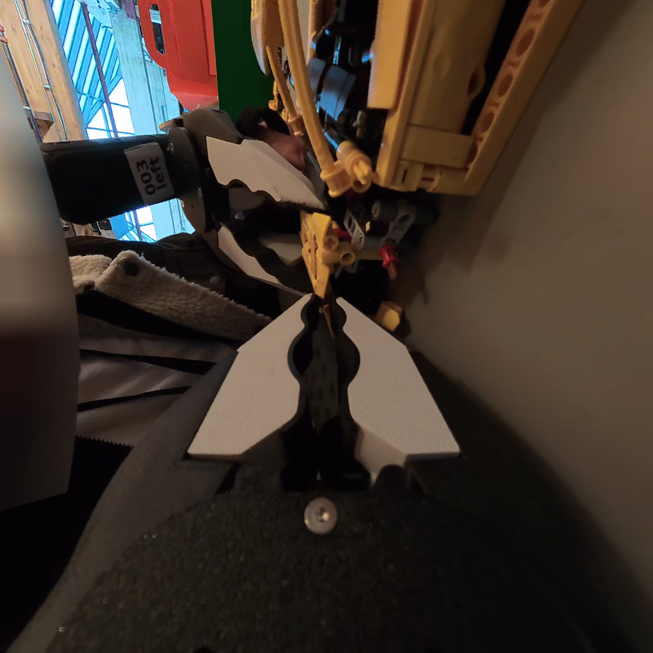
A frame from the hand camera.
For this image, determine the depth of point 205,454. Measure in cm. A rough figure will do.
roughly 6cm

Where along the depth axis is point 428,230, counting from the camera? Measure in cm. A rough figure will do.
roughly 12cm

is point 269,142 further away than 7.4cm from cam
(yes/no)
yes

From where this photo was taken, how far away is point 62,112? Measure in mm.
roughly 3736mm

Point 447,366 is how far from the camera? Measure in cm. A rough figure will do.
roughly 11cm

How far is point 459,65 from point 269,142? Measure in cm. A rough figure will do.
roughly 13cm

